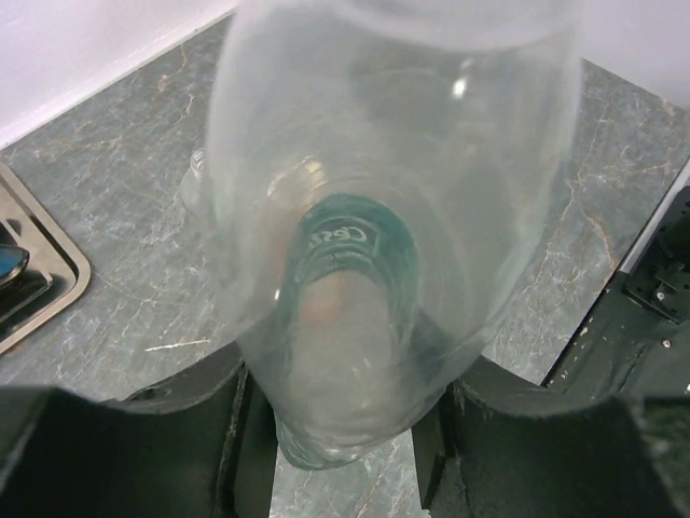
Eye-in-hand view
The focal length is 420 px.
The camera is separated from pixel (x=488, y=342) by 45.0 cm.
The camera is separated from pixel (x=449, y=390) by 8.3 cm.
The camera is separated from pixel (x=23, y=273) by 47.2 cm.
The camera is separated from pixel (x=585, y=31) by 68.2 cm.
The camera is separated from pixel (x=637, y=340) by 45.7 cm.
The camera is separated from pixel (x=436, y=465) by 9.2 cm.
